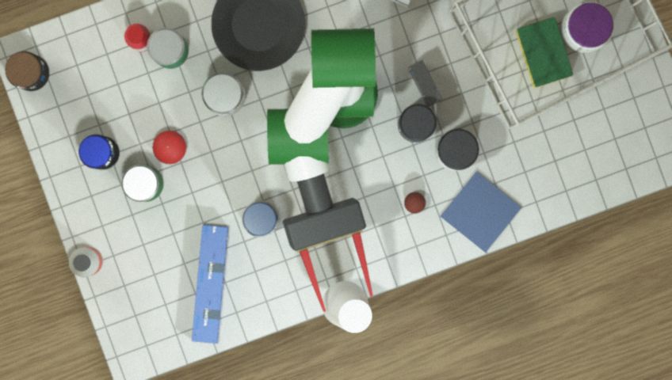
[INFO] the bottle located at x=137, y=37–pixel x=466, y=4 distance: 2.0 ft
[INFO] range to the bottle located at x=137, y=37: 12.8 ft
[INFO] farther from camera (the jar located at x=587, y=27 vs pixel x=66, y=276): Pixel x=66, y=276
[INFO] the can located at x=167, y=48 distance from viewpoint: 12.8 ft
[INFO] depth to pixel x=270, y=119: 12.4 ft
